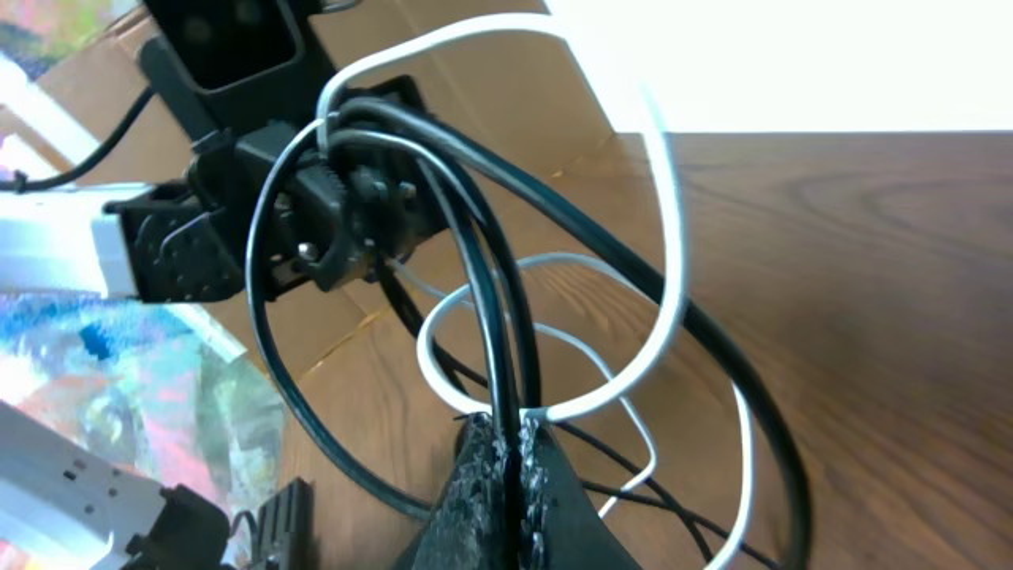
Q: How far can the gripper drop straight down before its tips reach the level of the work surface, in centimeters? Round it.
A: 25 centimeters
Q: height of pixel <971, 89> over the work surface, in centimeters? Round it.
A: 4 centimeters
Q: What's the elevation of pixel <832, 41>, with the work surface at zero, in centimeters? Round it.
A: 10 centimeters
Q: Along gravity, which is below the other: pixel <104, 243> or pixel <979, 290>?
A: Pixel <979, 290>
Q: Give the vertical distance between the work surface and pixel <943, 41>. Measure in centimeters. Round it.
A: 9 centimeters
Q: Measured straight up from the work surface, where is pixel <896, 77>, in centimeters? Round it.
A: 6 centimeters
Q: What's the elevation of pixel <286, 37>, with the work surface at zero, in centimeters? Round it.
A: 34 centimeters
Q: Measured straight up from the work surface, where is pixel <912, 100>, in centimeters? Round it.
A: 3 centimeters
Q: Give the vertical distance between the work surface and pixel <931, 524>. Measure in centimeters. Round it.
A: 0 centimeters
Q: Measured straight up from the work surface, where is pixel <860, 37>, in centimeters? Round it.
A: 10 centimeters
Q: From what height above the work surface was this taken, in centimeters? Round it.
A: 31 centimeters
